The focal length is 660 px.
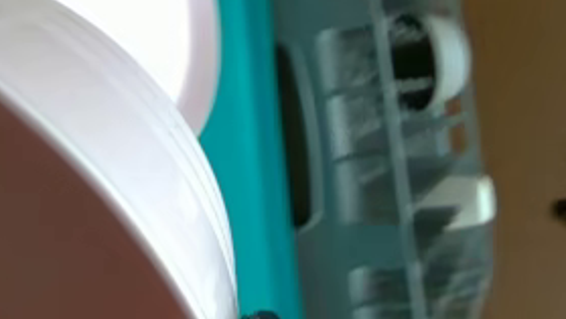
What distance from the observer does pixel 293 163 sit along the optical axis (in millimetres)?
538

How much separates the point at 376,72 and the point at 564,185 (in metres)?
0.665

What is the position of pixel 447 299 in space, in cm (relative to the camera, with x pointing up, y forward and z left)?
(-14.0, 69.2, -16.4)

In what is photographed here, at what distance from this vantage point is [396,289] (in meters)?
0.521

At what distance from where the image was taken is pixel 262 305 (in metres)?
0.487

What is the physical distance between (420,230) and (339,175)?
230mm

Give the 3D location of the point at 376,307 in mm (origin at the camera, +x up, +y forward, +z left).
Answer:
(-113, 525, -71)

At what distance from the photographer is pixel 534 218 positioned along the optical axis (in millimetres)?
1078

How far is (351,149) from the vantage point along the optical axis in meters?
0.526

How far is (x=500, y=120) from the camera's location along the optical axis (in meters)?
1.083

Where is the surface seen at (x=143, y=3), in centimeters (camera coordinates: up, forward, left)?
(8.4, 34.6, 7.6)

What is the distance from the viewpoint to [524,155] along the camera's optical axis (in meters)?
1.076

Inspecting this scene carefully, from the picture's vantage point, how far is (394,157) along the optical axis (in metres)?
0.514

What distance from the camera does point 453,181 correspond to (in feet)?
2.676

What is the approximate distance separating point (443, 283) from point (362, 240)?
8.49 inches
